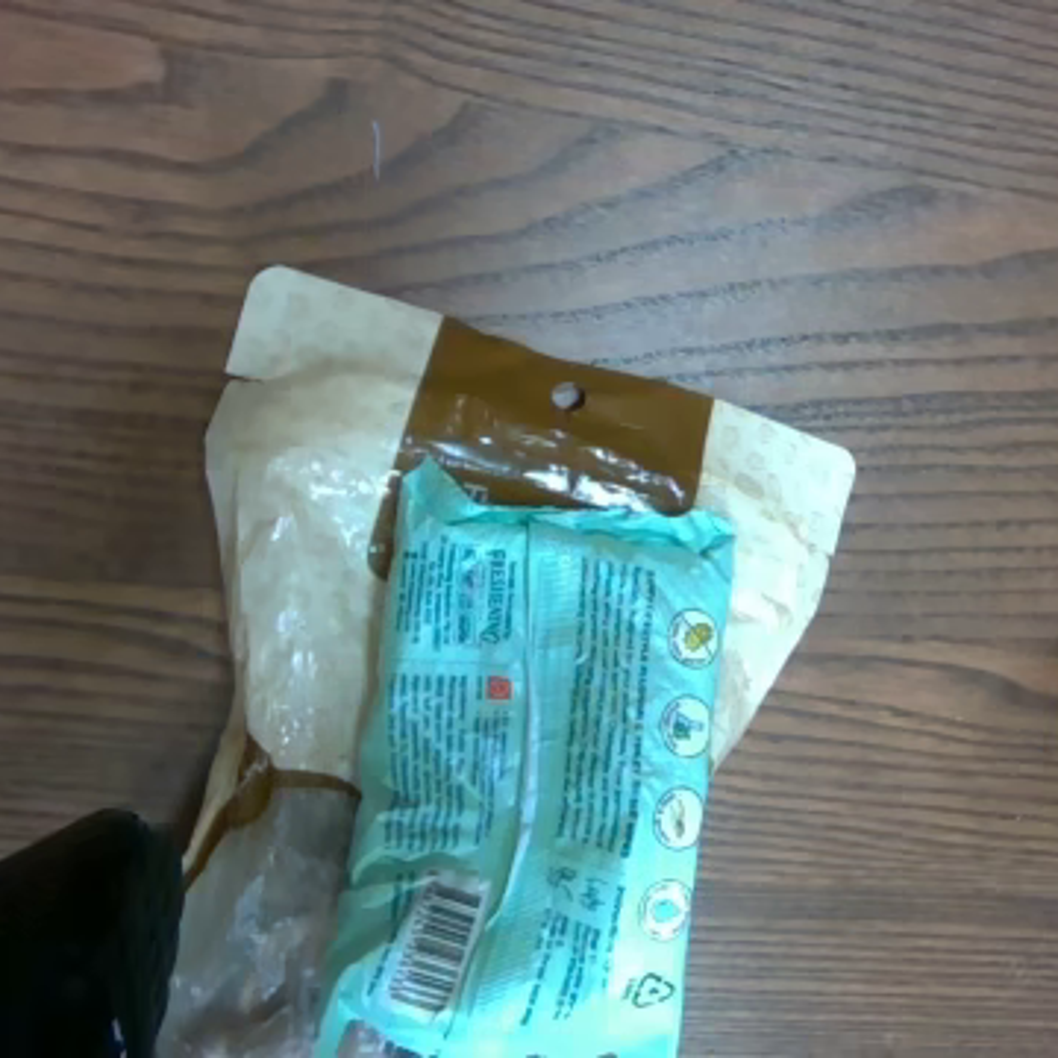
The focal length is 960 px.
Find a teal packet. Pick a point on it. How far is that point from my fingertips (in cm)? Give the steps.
Where the fingertips would meet: at (613, 869), depth ≈ 9.5 cm
Teal packet: at (506, 953), depth ≈ 19.7 cm
Forward = object depth − fingertip depth = 19.7 − 9.5 = 10.2 cm
Right of the fingertips ≈ -2.3 cm
Down from the fingertips ≈ 5.4 cm
Distance = √(forward² + right² + down²) = √(10.2² + (-2.3)² + 5.4²) = 11.8 cm
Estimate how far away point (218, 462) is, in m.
0.211
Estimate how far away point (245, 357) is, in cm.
21.9
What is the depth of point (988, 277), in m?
0.250
